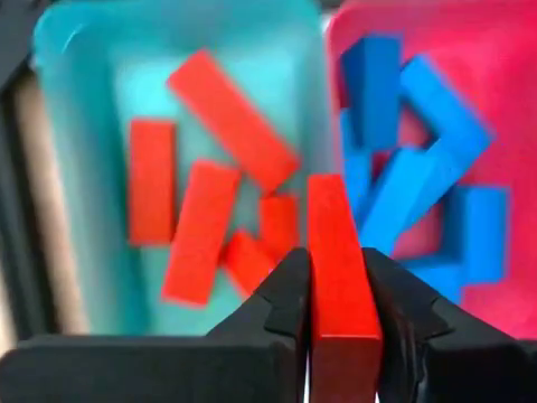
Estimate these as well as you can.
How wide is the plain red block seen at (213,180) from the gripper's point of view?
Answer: ~29 mm
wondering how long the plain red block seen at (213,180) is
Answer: ~89 mm
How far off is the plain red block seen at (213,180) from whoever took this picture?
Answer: ~222 mm
